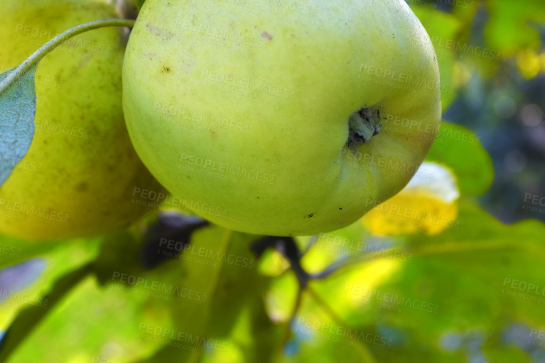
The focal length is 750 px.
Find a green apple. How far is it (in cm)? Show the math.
Location: (280, 86)
Edges: (133, 27), (431, 144)
Apparent span = sqrt((431 - 133)^2 + (144 - 27)^2) = 320 px
Physical span ≈ 6.9 cm
Depth = focal length * physical span / apparent span = 750 * 6.9 / 320 = 16.2 cm
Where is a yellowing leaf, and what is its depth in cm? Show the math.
Location: (418, 205)
Edges: (370, 231), (456, 184)
Apparent span = sqrt((456 - 370)^2 + (231 - 184)^2) = 98 px
Physical span ≈ 3.3 cm
Depth = focal length * physical span / apparent span = 750 * 3.3 / 98 = 25.3 cm
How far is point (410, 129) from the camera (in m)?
0.17
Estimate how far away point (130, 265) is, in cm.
25.6
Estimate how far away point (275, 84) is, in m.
0.15
